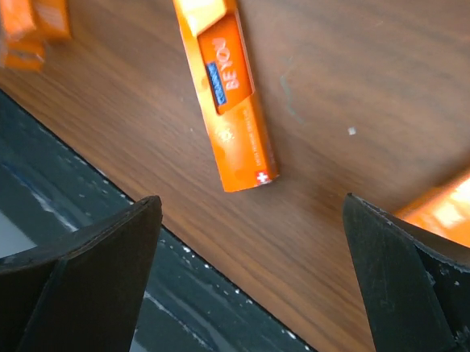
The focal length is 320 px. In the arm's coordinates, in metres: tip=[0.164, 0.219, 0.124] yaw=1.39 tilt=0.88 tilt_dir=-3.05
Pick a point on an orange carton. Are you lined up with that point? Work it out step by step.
Orange carton: at (463, 211)
Going straight down, the gripper lands at: (293, 182)
Offset right in the image: about 0.109 m
Offset up in the image: about -0.012 m
Image right, in the arm's axes = (cos(yaw), sin(yaw)) = (cos(1.39), sin(1.39)) = (0.180, 0.984)
Image up, in the arm's axes = (-sin(yaw), cos(yaw)) = (-0.984, 0.180)
Move = offset right * image right + offset up * image up = 0.109 * (0.180, 0.984) + (-0.012) * (-0.984, 0.180) = (0.031, 0.105) m
Target = tip + move = (0.164, 0.219) + (0.031, 0.105) = (0.195, 0.324) m
Distance to move = sqrt(0.031^2 + 0.105^2) = 0.109 m
Lined up (within 0.02 m)? 0.109 >= 0.02, so no
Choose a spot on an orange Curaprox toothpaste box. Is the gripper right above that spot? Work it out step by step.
Orange Curaprox toothpaste box: at (205, 2)
Going straight down, the gripper lands at: (293, 182)
Offset right in the image: about -0.056 m
Offset up in the image: about 0.130 m
Image right, in the arm's axes = (cos(yaw), sin(yaw)) = (cos(1.39), sin(1.39)) = (0.180, 0.984)
Image up, in the arm's axes = (-sin(yaw), cos(yaw)) = (-0.984, 0.180)
Move = offset right * image right + offset up * image up = -0.056 * (0.180, 0.984) + 0.130 * (-0.984, 0.180) = (-0.138, -0.032) m
Target = tip + move = (0.164, 0.219) + (-0.138, -0.032) = (0.026, 0.187) m
Distance to move = sqrt((-0.138)^2 + (-0.032)^2) = 0.142 m
Lined up (within 0.02 m)? 0.142 >= 0.02, so no
